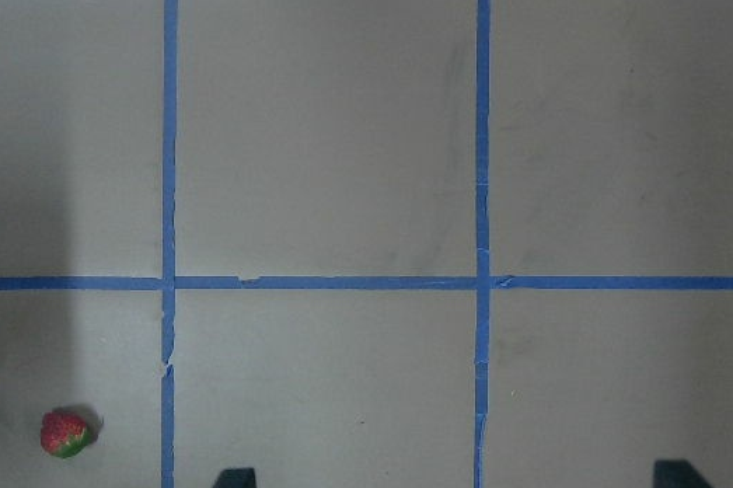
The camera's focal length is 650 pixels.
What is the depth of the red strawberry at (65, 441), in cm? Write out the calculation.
Physical size ≈ 3.3 cm
Edges: (65, 412), (65, 457)
Size in pixels = 457 - 412 = 45 px
Depth = focal length × physical size / size in pixels = 650 × 3.3 / 45 = 47.7 cm
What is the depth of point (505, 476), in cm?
50.4
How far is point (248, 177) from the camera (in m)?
0.50
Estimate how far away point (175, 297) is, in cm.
50.4
